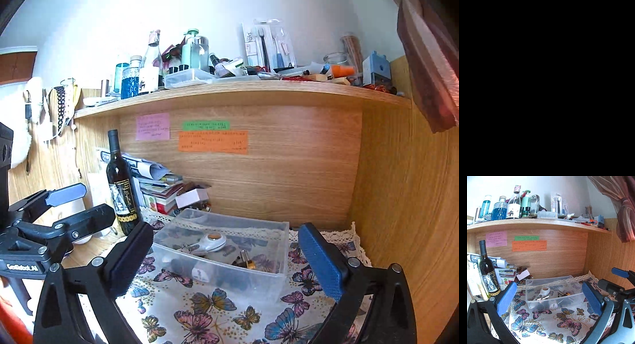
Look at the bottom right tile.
Prompt: What's the distance to the spot at (562, 302) from the camera position?
(A) 155 millimetres
(B) 537 millimetres
(C) 289 millimetres
Response: (C) 289 millimetres

Prompt: Which has the larger distance to the camera, the shelf located at (530, 223) or the small white box located at (554, 306)?
(A) the small white box
(B) the shelf
Response: (A) the small white box

Prompt: Could you tell me how far apart the small white box located at (554, 306) and the spot at (588, 272) really are?
(A) 263 millimetres
(B) 399 millimetres
Response: (B) 399 millimetres

